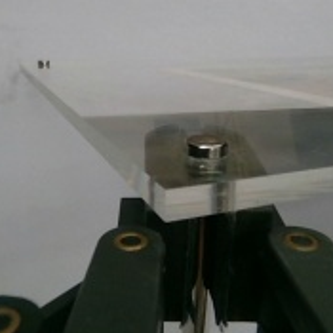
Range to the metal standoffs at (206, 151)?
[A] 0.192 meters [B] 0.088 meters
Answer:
[B] 0.088 meters
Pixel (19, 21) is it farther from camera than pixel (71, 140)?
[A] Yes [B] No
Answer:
[A] Yes
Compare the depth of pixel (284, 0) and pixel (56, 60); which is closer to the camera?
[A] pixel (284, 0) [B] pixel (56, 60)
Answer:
[B] pixel (56, 60)
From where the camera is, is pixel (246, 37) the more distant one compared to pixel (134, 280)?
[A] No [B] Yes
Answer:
[B] Yes
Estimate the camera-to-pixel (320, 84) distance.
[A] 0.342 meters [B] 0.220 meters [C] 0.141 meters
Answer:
[A] 0.342 meters
